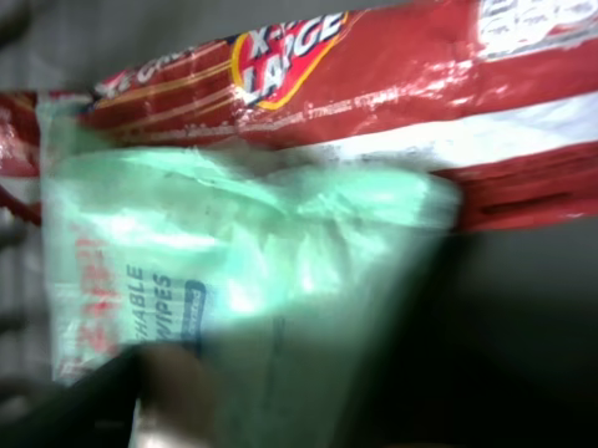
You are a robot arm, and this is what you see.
### Range to the spot at pixel (x=24, y=151)?
10.1cm, roughly.

### Give me the range from the camera to the spot at pixel (x=194, y=208).
Somewhere near 8.5cm.

### Distance from the spot at pixel (x=111, y=341) to the spot at pixel (x=237, y=266)?
Straight line: 3.9cm.

### How far away does the spot at pixel (x=111, y=341) sit from the point where this was shot?
I'd say 9.5cm.

### Is it more than 20cm from the camera to the spot at pixel (x=158, y=311)?
No

